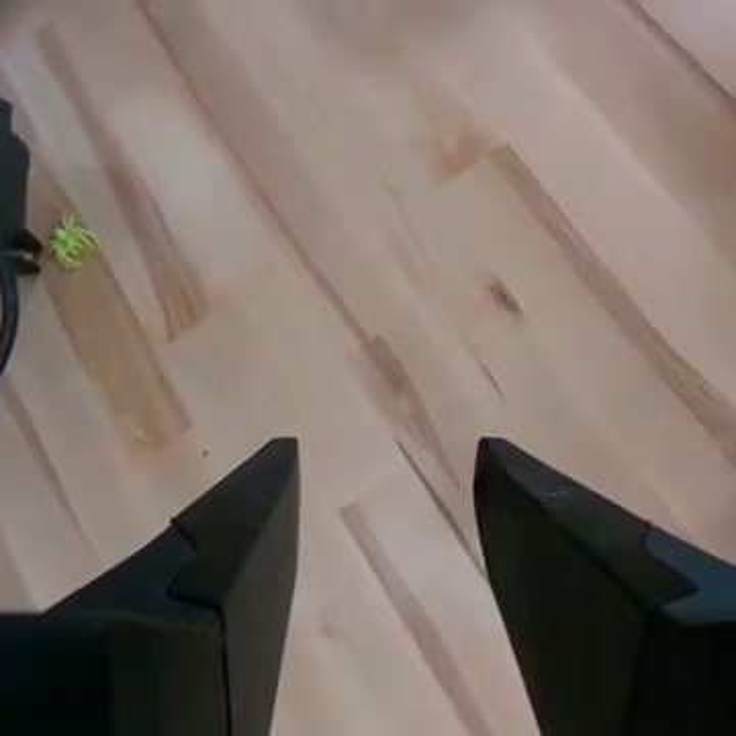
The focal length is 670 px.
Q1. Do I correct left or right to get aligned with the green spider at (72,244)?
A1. left

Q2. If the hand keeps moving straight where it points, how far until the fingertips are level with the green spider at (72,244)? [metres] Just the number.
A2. 0.302

